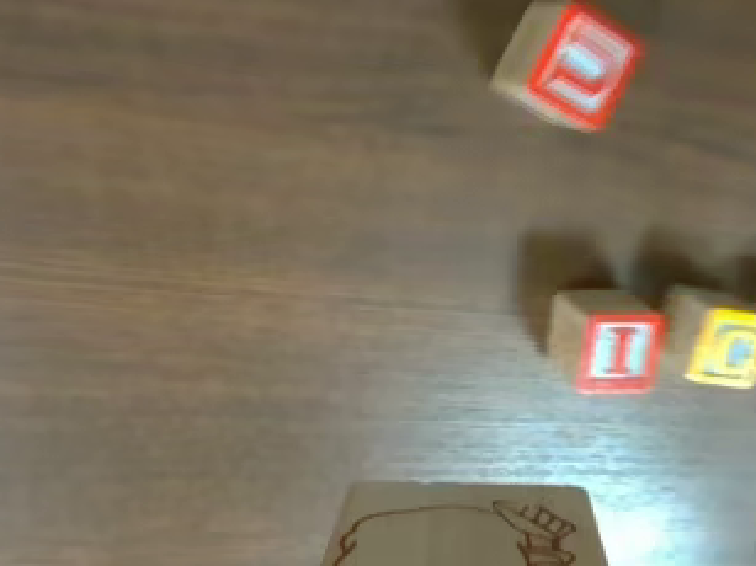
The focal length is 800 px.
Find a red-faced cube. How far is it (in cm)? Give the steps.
Location: (604, 328)
Opposite edges: (547, 342), (658, 342)
Size in pixels = 658 - 547 = 111 px
Actual size ~ 4.1 cm
Distance = focal length * actual size / size in pixels = 800 * 4.1 / 111 = 29.5 cm
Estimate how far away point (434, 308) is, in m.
0.293
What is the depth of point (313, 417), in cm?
29.6
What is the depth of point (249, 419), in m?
0.289
